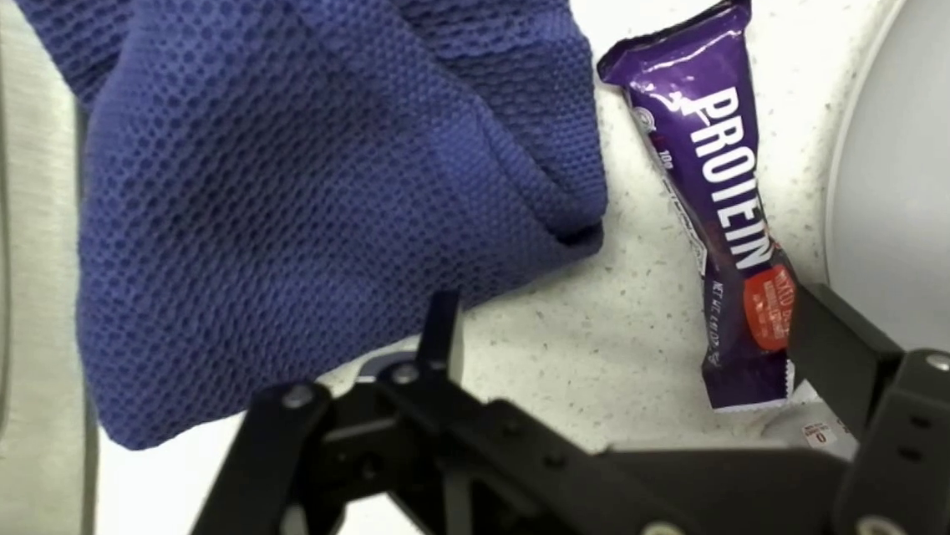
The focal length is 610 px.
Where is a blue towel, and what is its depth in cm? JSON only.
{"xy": [344, 165], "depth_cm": 19.9}
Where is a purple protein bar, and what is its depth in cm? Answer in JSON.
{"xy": [678, 68], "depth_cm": 18.6}
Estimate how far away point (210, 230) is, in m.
0.191
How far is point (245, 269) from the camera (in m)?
0.203
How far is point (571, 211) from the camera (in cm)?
18.9
